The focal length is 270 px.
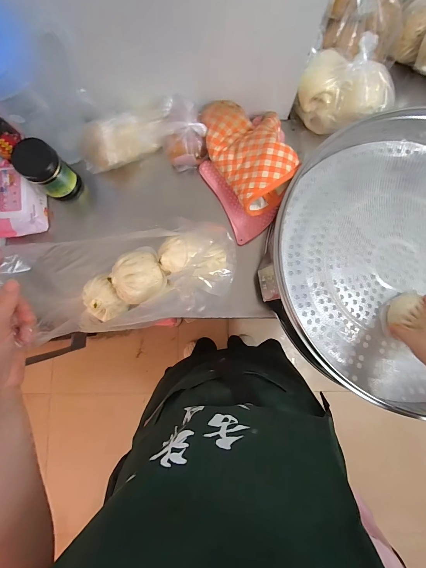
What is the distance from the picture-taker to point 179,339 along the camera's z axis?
1.323 m

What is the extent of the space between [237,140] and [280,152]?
9.0cm

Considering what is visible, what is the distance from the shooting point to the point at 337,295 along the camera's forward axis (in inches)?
20.62

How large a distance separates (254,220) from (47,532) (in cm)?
52.1

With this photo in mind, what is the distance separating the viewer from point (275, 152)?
0.457 metres

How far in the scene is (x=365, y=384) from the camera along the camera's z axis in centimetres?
50.3

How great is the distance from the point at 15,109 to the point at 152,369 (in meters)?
1.117

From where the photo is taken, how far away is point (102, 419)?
1.264 meters

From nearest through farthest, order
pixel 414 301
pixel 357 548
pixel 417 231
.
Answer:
pixel 357 548 → pixel 414 301 → pixel 417 231

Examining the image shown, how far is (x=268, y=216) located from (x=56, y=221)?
437 mm

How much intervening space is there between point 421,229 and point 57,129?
2.403 ft

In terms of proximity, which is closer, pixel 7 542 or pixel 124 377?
pixel 7 542

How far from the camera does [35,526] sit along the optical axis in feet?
0.951

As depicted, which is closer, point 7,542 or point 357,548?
point 357,548

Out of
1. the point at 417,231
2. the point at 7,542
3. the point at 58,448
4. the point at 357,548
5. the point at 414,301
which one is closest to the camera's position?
the point at 357,548

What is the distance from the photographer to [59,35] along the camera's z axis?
17.12 inches

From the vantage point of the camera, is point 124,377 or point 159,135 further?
point 124,377

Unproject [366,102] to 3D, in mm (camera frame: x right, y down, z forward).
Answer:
(271, -322, 484)

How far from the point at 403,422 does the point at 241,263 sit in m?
0.633

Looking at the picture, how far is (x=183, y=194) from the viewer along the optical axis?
0.635 m

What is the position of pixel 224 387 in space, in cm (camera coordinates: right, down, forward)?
(1.8, 15.9, 42.0)

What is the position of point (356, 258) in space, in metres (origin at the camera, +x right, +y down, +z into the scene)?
(0.281, -0.050, 0.538)

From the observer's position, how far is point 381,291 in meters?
0.529
